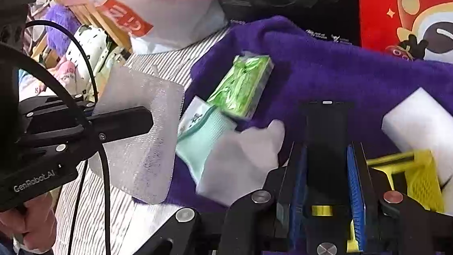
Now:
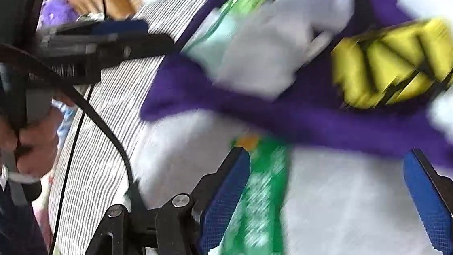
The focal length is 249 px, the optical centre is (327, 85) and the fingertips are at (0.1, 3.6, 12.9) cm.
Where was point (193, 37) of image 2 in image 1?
[176, 125]
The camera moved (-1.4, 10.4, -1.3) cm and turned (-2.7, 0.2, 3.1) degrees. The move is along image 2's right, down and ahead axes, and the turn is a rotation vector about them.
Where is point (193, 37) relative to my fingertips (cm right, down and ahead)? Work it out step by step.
In image 1: (176, 125)
Lens distortion: too large to triangulate
Estimated depth: about 25.4 cm
Right of the camera: about -15.5 cm
Down from the camera: about -5.6 cm
From the fingertips = (right, down, depth) - fingertips = (-15.5, -5.6, 25.4) - (0.1, 3.6, 12.9) = (-15.6, -9.2, 12.5) cm
Would the fingertips close on that exact spot? no
